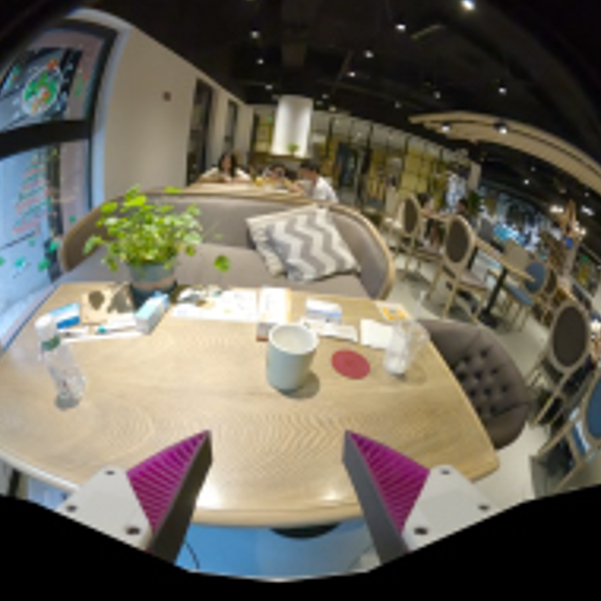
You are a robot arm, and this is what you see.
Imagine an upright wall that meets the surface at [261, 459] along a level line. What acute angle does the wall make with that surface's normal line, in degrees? 0°
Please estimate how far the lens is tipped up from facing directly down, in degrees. 61°
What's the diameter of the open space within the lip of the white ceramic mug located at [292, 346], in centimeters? 7.8 cm
